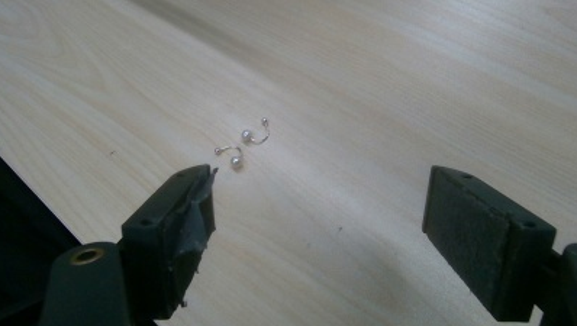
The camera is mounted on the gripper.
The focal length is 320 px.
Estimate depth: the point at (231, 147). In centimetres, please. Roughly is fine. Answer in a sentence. The camera sees the point at (231, 147) at a depth of 16 centimetres.
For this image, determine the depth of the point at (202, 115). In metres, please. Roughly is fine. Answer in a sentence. In camera coordinates, the point at (202, 115) has a depth of 0.17 metres.
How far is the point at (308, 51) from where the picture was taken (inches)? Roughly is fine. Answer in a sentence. The estimated depth of the point at (308, 51) from the camera is 7 inches.
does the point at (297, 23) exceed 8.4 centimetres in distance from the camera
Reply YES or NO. YES.
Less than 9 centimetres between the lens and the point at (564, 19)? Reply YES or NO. NO.
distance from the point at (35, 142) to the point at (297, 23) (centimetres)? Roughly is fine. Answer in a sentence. The Euclidean distance from the point at (35, 142) to the point at (297, 23) measures 16 centimetres.
